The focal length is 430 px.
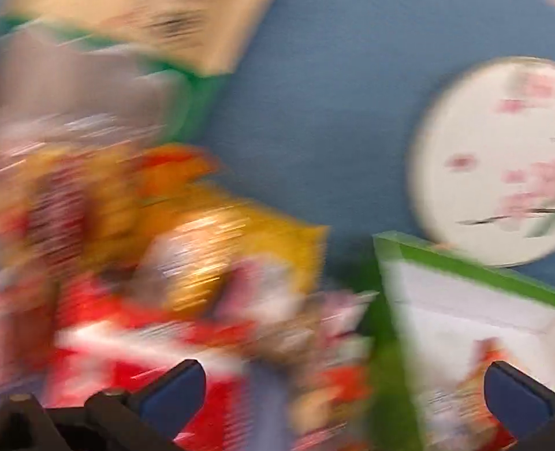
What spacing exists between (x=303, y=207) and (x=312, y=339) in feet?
0.409

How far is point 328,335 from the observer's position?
0.939 feet

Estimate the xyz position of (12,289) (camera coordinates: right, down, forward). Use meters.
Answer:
(-0.136, 0.028, 0.188)

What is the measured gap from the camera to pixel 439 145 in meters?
0.327

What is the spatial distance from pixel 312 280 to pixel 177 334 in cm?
14.9

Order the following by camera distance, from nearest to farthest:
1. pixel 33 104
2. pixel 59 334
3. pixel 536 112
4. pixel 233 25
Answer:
pixel 59 334
pixel 33 104
pixel 233 25
pixel 536 112

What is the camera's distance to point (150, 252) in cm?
25.4

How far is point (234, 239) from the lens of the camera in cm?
27.8

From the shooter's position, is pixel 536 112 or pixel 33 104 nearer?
pixel 33 104

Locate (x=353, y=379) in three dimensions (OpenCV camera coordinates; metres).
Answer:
(0.045, 0.094, 0.249)

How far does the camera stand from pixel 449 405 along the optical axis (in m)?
0.266

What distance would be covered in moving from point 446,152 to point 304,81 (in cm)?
12.8

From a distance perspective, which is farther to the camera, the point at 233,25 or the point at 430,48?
the point at 430,48

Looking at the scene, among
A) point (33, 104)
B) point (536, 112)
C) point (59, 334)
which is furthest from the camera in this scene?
point (536, 112)

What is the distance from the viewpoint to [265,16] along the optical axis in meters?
0.292

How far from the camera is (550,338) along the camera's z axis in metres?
0.416

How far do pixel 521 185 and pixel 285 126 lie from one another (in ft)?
0.695

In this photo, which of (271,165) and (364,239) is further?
(364,239)

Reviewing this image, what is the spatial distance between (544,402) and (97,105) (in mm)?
267

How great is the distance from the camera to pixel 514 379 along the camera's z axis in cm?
10.2

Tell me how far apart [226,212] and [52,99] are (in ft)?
0.449

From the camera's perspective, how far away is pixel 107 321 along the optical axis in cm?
20.3

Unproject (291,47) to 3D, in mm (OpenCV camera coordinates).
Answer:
(7, -133, 302)
